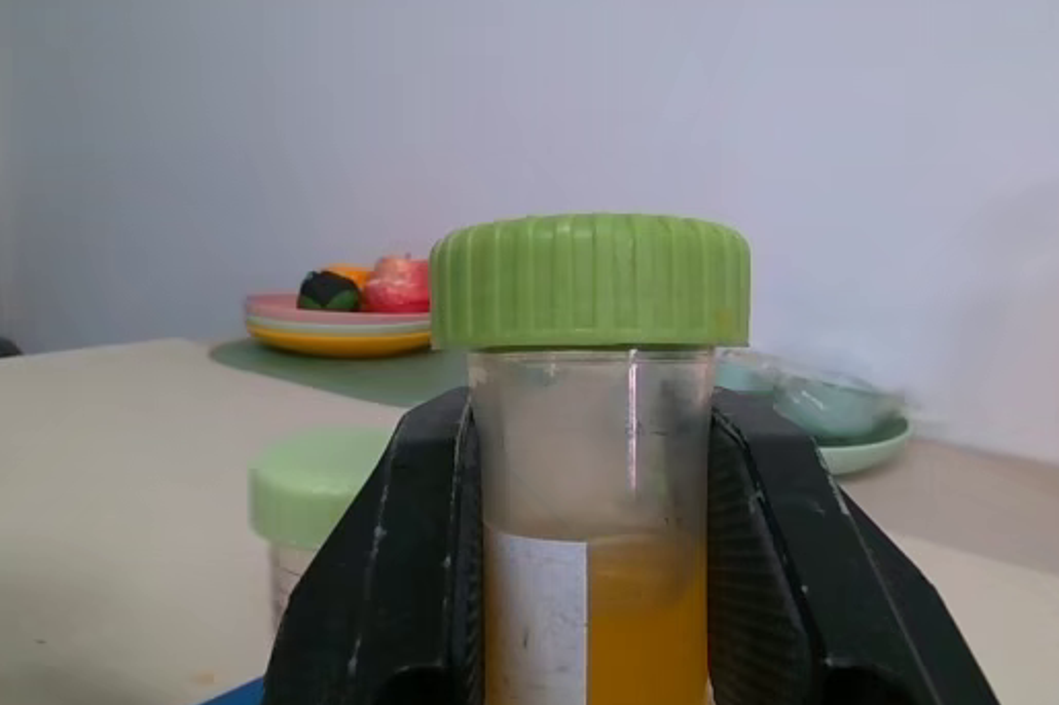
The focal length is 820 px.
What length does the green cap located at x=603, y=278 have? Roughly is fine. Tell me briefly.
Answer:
close to 3 centimeters
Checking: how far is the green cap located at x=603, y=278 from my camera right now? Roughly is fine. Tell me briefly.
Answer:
Around 7 centimeters.
